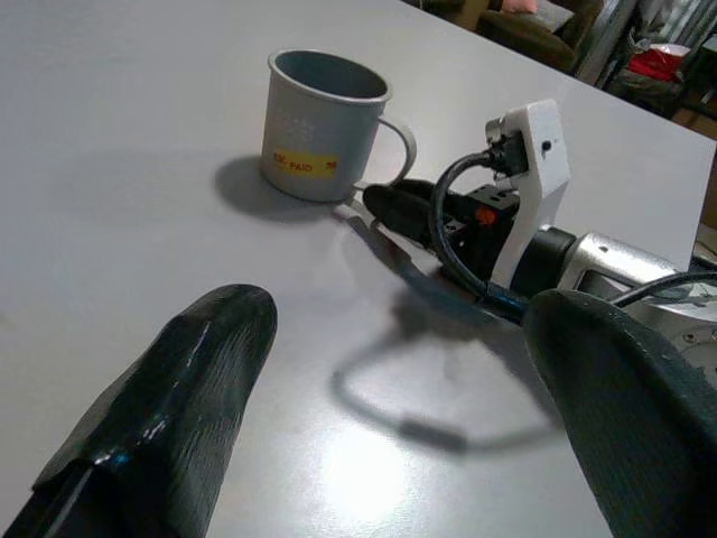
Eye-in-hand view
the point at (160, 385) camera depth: 2.4 inches
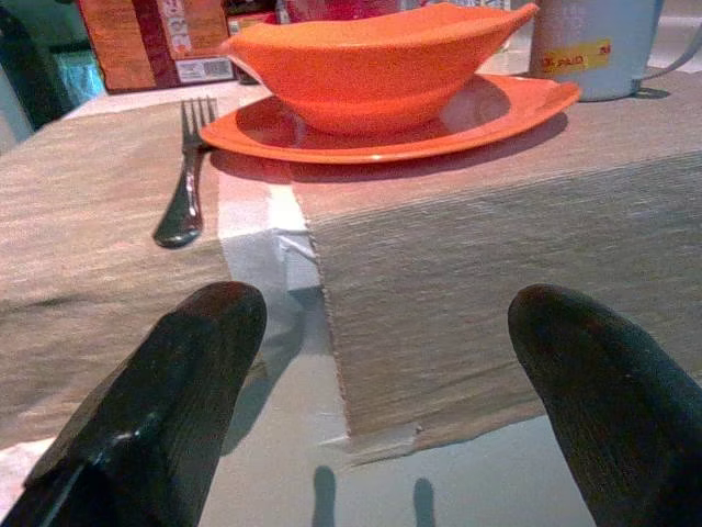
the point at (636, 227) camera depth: 9.0 inches
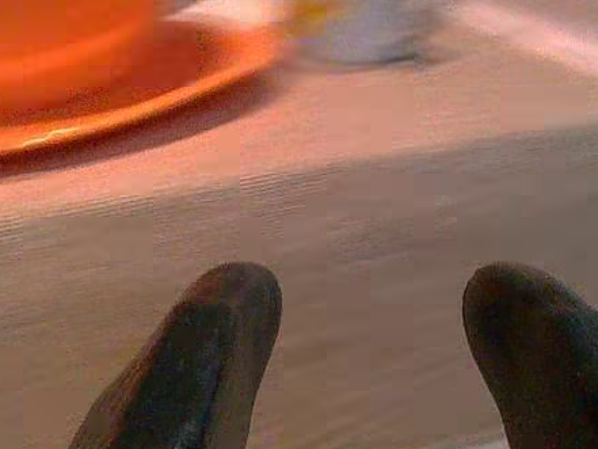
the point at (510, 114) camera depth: 8.3 inches
